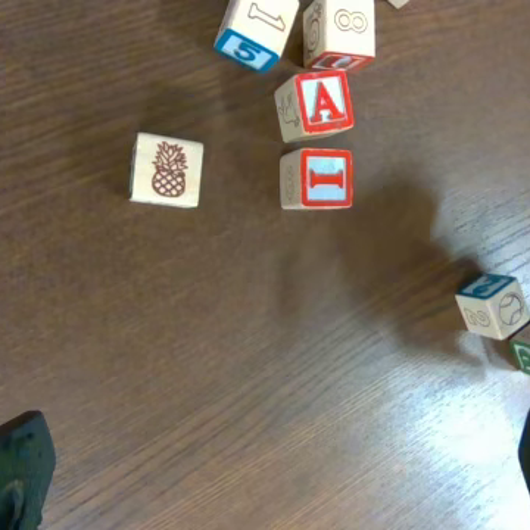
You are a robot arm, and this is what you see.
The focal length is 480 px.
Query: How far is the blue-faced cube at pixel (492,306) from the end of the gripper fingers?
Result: 9.3 in.
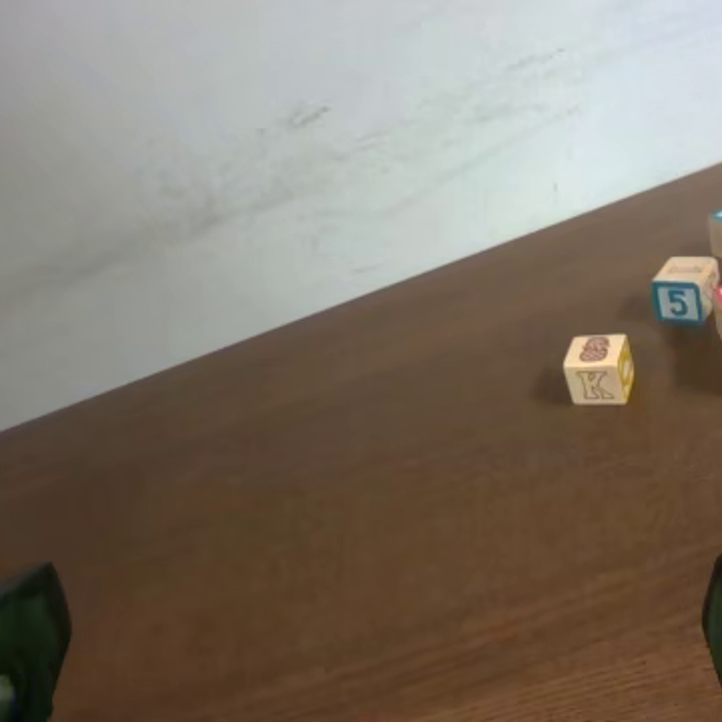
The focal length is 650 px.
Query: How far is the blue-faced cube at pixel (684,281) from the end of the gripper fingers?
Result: 14.1 in.
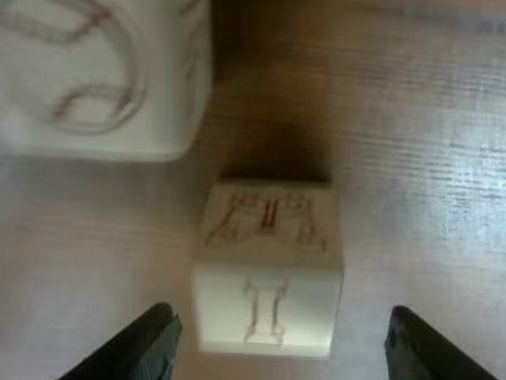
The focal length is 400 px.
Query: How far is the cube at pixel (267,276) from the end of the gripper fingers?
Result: 0.8 in.
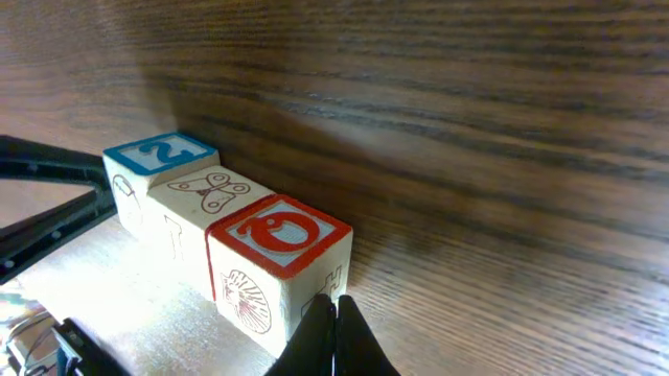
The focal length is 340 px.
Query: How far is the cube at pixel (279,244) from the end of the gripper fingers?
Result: 0.9 in.
